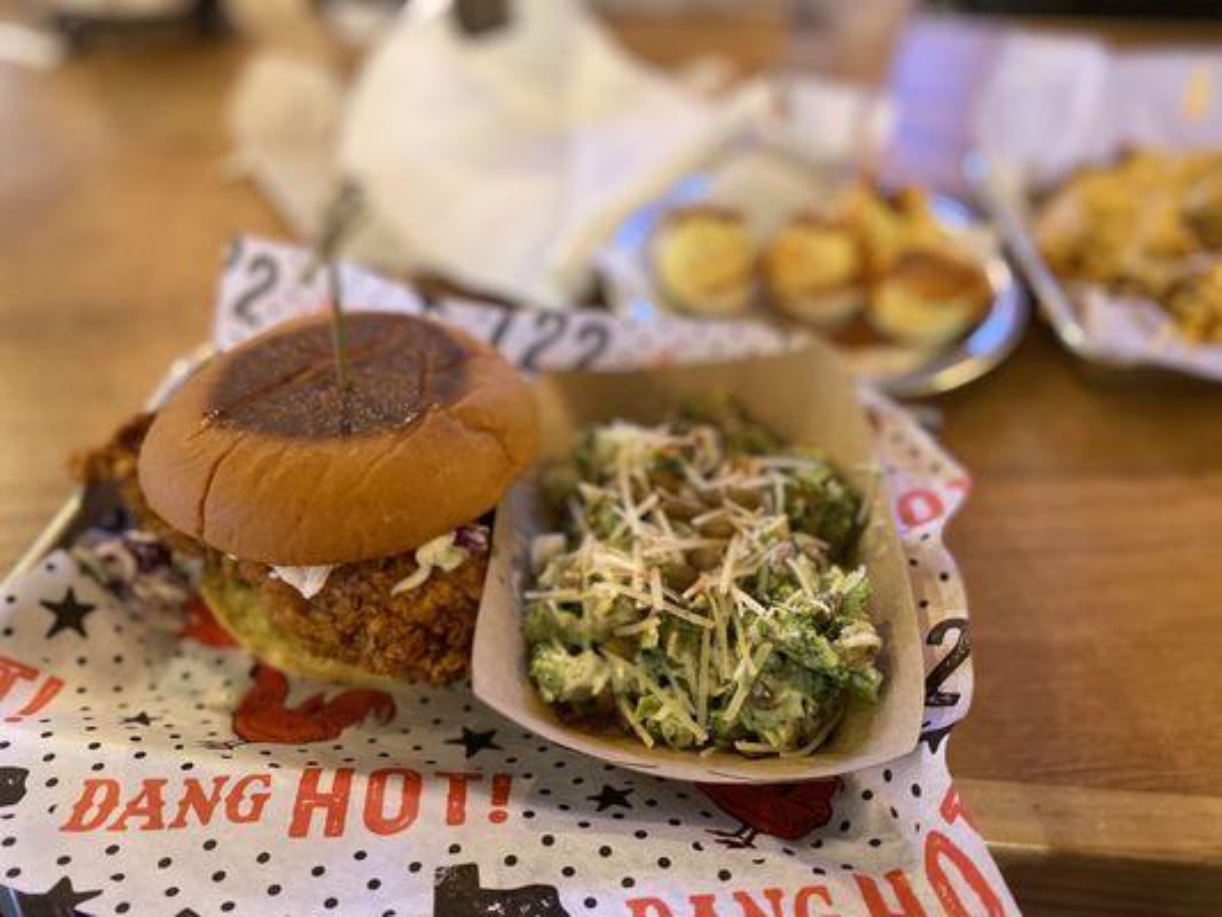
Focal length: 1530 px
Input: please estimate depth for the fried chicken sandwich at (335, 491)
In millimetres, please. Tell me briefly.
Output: About 362 mm from the camera.
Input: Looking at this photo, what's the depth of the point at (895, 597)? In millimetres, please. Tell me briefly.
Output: 370 mm from the camera.
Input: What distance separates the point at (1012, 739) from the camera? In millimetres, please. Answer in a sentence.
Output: That's 376 mm.
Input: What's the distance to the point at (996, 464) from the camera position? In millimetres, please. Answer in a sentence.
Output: That's 449 mm.
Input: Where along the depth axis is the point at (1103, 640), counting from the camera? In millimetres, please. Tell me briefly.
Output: Roughly 397 mm from the viewpoint.
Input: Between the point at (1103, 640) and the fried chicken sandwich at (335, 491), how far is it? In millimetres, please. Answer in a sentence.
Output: It comes to 200 mm.
